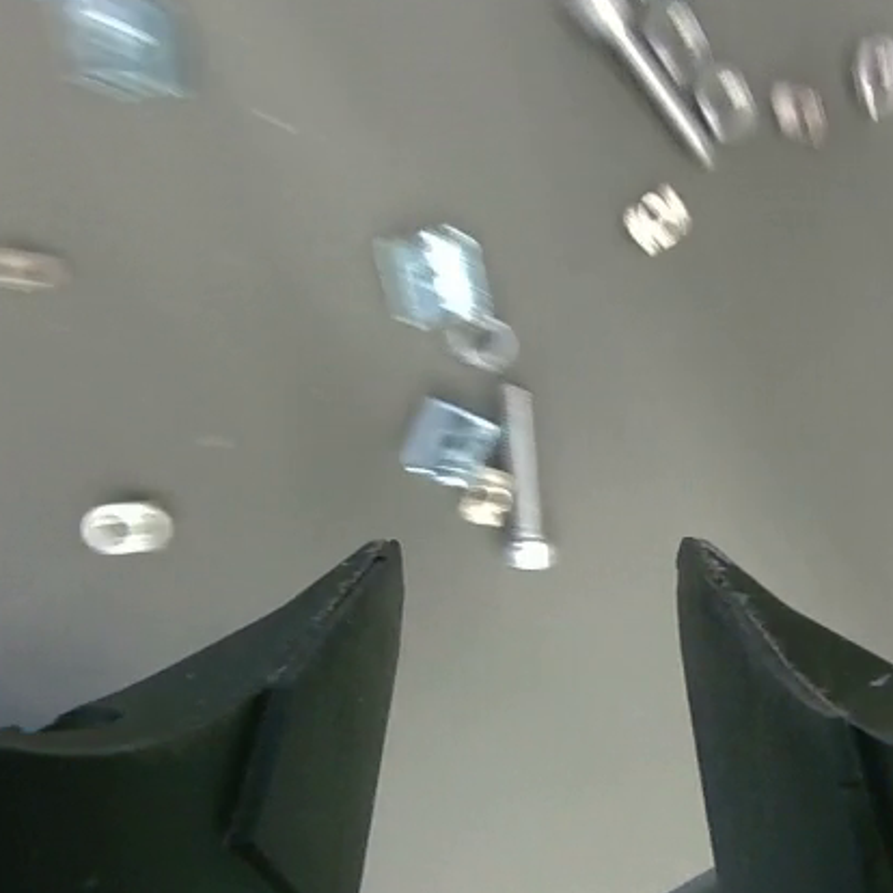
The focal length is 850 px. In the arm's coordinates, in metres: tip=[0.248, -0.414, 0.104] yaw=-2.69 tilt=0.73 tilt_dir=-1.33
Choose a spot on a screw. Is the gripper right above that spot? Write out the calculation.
Screw: pixel (598, 7)
Spot straight below the gripper: (486, 476)
Offset right in the picture ≈ 0.027 m
Offset up in the picture ≈ 0.116 m
Picture right, in the arm's axes = (cos(yaw), sin(yaw)) = (cos(-2.69), sin(-2.69)) = (-0.900, -0.436)
Picture up, in the arm's axes = (-sin(yaw), cos(yaw)) = (0.436, -0.900)
Move = offset right × picture right + offset up × picture up = 0.027 × (-0.900, -0.436) + 0.116 × (0.436, -0.900) = (0.026, -0.116) m
Goal = tip + move = (0.248, -0.414) + (0.026, -0.116) = (0.274, -0.530) m
Distance to move = √(0.026² + (-0.116)²) = 0.119 m
Lined up (within 0.02 m)? 0.119 ≥ 0.02, so no
